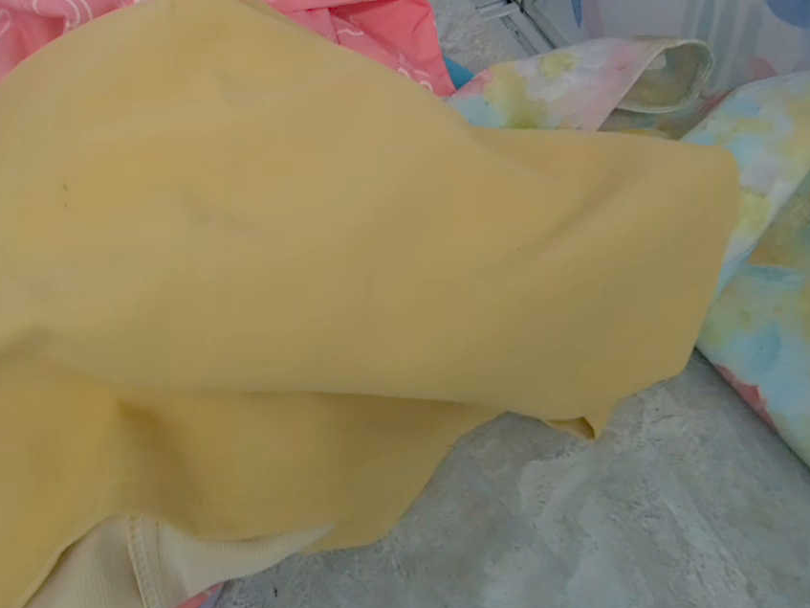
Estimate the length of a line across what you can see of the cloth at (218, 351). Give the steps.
Physical span ≈ 22.2 cm
Edges: (102, 16), (282, 534)
Apparent span = √((282 − 102)² + (534 − 16)²) = 548 px
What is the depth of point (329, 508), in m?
0.254
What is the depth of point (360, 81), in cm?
26.7
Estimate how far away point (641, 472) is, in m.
0.304
